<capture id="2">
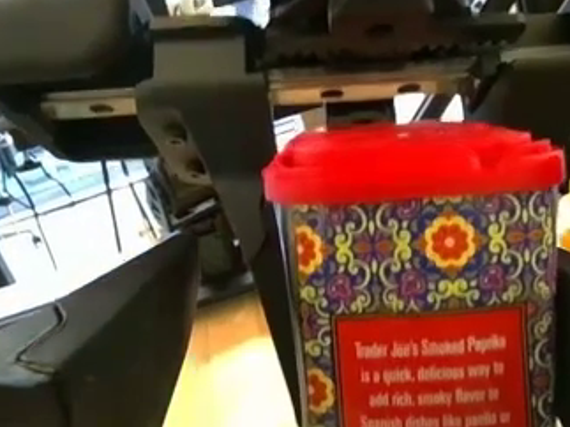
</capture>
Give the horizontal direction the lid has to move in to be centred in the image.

left

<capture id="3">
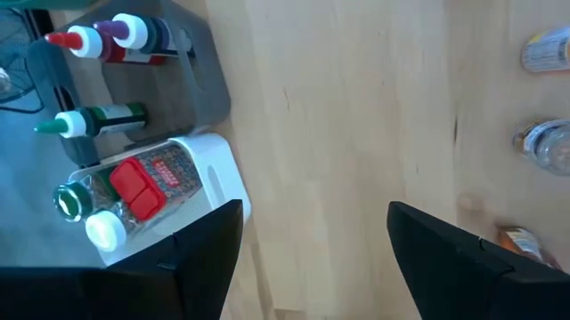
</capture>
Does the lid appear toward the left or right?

left

